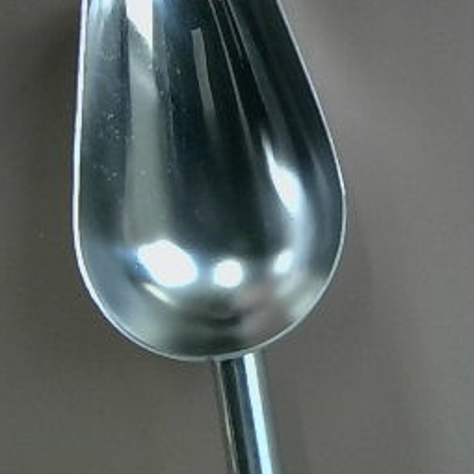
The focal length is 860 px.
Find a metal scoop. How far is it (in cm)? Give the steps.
Pixel: (209, 186)
Edge pixels: (79, 260), (334, 267)
Apparent size = √((334 − 79)² + (267 − 260)²) = 255 px
Actual size ≈ 9.0 cm
Depth = focal length × actual size / apparent size = 860 × 9.0 / 255 = 30.4 cm
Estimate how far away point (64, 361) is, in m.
0.349
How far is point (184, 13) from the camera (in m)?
0.313
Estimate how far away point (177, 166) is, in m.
0.309
